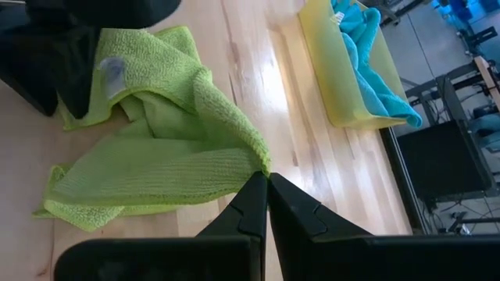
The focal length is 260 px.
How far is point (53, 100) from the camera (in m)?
0.18
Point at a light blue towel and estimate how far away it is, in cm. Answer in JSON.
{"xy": [384, 104], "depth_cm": 44.0}
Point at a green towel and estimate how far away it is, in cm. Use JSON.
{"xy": [207, 167], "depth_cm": 12.4}
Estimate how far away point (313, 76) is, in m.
0.45
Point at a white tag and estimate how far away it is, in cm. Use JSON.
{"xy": [112, 65], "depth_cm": 17.8}
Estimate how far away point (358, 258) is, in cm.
3.8
